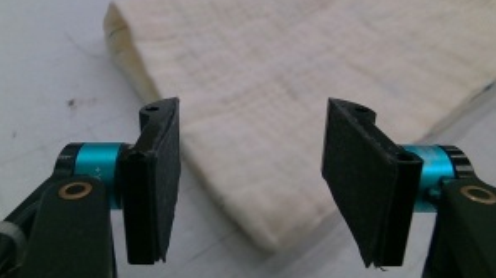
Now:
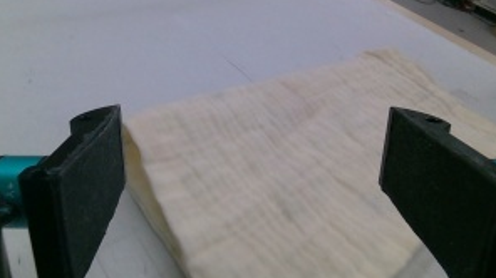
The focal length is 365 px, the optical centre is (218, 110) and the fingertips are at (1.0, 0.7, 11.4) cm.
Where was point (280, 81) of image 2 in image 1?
out of view
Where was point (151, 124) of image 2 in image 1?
[145, 6]
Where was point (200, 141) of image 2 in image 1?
[198, 25]
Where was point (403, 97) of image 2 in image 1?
out of view
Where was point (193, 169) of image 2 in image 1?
[189, 50]
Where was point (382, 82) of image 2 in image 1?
out of view
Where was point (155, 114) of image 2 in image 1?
out of view
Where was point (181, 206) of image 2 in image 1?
[175, 81]
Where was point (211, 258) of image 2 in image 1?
[205, 127]
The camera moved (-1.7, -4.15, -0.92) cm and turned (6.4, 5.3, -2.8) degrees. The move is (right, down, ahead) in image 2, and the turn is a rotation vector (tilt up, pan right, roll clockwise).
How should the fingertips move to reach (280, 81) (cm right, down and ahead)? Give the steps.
In image 1: out of view, so can't triangulate
Estimated depth ~ 27.0 cm
Right of the camera = (x - centre x) * depth / focal length = (280 - 218) * 27.0 / 365 = 4.6 cm
Down from the camera = (y - centre y) * depth / focal length = (81 - 110) * 27.0 / 365 = -2.1 cm
Offset = (right, down, depth) - fingertips = (4.6, -2.1, 27.0) - (1.0, 0.7, 11.4) = (3.6, -2.8, 15.6) cm
Would the fingertips close on that exact spot? no
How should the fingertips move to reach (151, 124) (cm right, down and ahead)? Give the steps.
In image 1: (145, 6)
Lens distortion: small
With the camera's turn undone = (145, 6) rotated by (-6.4, -5.3, 2.8) degrees = (116, 43)
Shift in y = 43 - 124 = -81 px
Pixels from centre = 43 - 110 = -67 px
Depth = (focal length * move down - pixels from centre * move ahead) / shift = (365 * (-4.15) - (-67) * (-0.92)) / (-81) = (-1514.75 - 61.64) / (-81) = -1576.39 / (-81) = 19.5 cm
Right of the camera = (x - centre x) * depth / focal length = (151 - 218) * 19.5 / 365 = -3.6 cm
Down from the camera = (y - centre y) * depth / focal length = (124 - 110) * 19.5 / 365 = 0.7 cm
Offset = (right, down, depth) - fingertips = (-3.6, 0.7, 19.5) - (1.0, 0.7, 11.4) = (-4.6, 0.0, 8.1) cm
Would the fingertips close on that exact spot? no
